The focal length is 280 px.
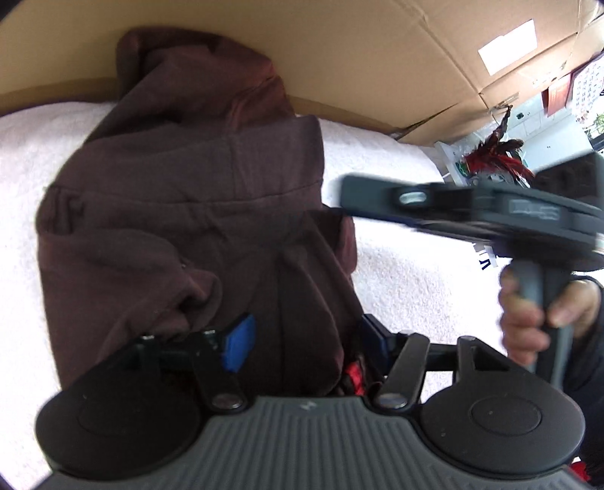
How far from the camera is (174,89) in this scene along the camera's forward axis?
0.495 feet

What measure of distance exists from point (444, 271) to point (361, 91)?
9.64 inches

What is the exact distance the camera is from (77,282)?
0.351 ft

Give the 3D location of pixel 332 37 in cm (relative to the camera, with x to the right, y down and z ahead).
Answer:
(2.2, -18.2, 18.6)

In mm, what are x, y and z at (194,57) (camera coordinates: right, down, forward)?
(-79, -137, 151)

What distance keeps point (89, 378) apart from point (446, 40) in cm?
35.2

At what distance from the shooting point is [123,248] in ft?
0.404

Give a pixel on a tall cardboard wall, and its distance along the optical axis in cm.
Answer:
(339, 56), 21.4 cm

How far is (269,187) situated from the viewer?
0.174m

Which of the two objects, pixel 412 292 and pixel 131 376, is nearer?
pixel 131 376

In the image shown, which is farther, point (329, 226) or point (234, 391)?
point (329, 226)

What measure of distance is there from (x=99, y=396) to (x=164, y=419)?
21mm

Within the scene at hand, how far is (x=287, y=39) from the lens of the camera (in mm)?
179

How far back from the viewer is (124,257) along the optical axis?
0.401 feet

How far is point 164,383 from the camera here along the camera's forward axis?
0.204 feet

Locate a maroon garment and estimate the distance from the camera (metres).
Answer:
[181,210], 0.146 metres

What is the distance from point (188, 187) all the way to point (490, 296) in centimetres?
49.9

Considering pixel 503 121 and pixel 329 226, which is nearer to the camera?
pixel 329 226

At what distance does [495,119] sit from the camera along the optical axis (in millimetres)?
465

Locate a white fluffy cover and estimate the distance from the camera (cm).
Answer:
[399, 286], 26.4 cm
